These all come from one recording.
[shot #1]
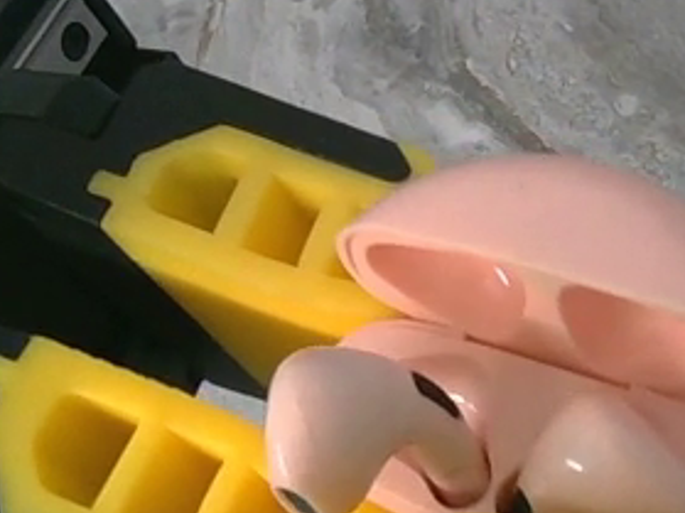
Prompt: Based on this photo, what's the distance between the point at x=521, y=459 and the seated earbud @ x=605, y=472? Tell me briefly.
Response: approx 1 cm

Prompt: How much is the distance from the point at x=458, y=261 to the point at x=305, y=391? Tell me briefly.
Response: 2 cm or so.

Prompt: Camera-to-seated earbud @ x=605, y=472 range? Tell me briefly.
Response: Roughly 9 cm from the viewpoint.

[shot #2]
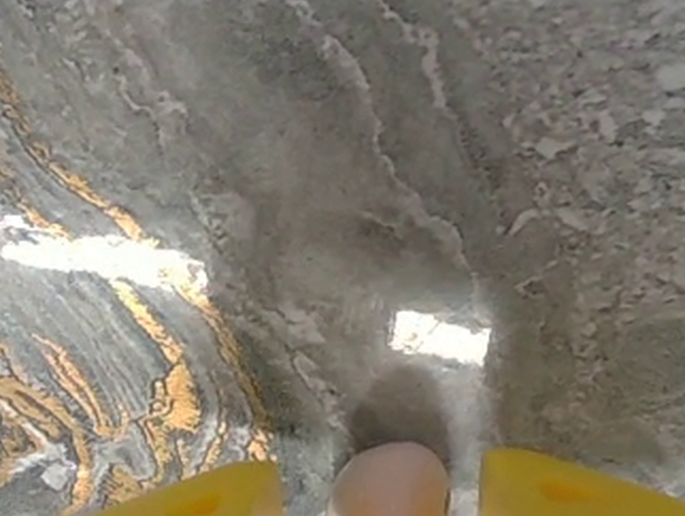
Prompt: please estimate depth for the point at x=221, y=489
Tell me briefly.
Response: It's about 8 cm away.

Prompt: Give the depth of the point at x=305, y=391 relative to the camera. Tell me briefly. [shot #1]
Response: It's 9 cm away.

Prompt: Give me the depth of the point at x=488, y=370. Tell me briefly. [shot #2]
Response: Close to 10 cm.

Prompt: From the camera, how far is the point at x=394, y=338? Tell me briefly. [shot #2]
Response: 10 cm from the camera.

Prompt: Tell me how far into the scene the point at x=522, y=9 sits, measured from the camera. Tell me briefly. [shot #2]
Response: Roughly 8 cm from the viewpoint.

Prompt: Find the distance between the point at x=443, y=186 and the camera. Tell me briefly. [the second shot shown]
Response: Its depth is about 9 cm.

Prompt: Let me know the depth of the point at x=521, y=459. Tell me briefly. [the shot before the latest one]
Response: I'd say 10 cm.

